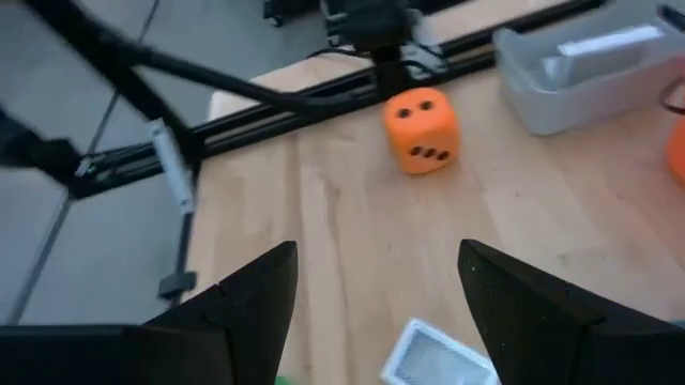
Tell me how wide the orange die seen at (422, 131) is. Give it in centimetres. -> 8.4 centimetres
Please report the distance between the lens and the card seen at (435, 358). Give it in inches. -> 12.9 inches
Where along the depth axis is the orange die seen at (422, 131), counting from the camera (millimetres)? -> 404 millimetres
